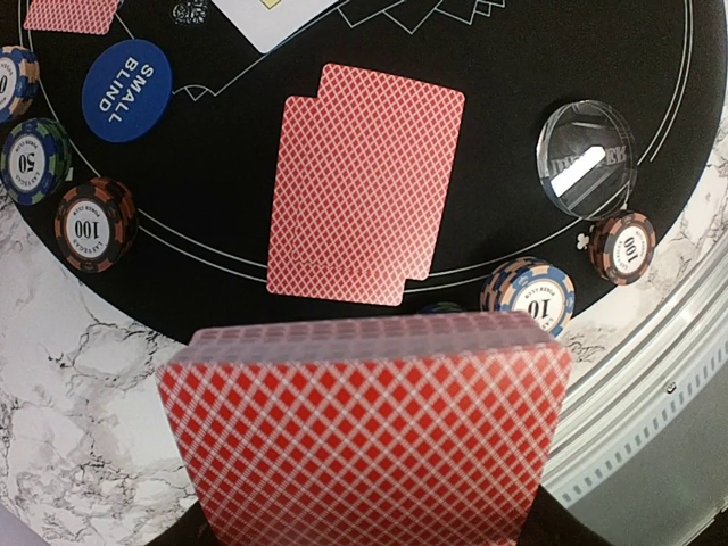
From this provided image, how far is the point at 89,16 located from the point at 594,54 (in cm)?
25.3

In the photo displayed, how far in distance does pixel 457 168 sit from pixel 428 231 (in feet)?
0.103

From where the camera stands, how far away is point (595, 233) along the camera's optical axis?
17.6 centimetres

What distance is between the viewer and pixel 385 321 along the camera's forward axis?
0.061 meters

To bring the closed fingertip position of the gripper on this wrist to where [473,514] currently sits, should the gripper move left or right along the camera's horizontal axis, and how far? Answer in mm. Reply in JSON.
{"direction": "right", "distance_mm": 18}

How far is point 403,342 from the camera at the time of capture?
0.054 metres

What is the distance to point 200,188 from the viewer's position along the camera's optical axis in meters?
0.155

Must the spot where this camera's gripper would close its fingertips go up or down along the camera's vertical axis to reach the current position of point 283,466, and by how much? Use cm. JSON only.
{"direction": "up", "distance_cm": 2.4}

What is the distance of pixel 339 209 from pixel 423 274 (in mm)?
49

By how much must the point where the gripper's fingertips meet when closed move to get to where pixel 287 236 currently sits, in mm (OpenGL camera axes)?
(-38, 73, -73)

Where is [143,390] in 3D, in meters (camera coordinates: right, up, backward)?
(-0.128, -0.062, -0.185)

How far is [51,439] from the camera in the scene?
0.625 ft

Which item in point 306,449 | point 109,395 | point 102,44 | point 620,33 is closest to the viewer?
point 306,449

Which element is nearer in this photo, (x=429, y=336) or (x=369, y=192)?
(x=429, y=336)

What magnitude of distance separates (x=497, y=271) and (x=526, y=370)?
0.128 meters

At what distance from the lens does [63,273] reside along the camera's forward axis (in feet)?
0.524

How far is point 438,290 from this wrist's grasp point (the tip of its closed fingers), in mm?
105

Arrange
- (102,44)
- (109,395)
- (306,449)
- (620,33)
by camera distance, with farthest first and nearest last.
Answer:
(109,395) > (620,33) > (102,44) > (306,449)

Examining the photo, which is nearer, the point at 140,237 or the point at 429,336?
the point at 429,336

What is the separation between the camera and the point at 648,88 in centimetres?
15.8

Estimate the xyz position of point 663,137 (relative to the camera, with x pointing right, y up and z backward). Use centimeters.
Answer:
(16.9, 8.3, -16.7)

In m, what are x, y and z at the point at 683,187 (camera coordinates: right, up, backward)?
(0.192, 0.058, -0.178)

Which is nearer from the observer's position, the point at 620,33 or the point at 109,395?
the point at 620,33

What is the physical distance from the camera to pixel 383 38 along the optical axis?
0.469 feet

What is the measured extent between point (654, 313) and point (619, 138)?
12.2cm

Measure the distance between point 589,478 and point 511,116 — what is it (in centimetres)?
28.1

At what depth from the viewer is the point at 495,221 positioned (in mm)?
173
